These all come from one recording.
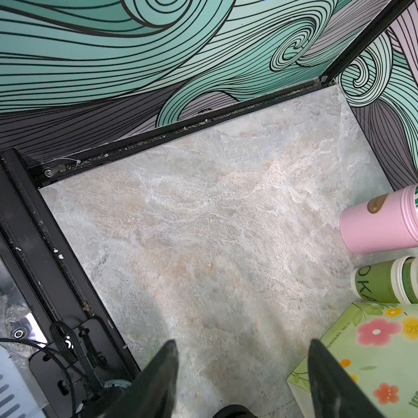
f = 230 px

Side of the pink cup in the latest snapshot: right.
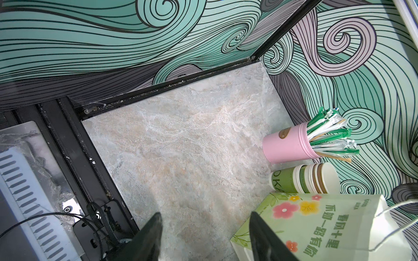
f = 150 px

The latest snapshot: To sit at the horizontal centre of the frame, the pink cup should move left.
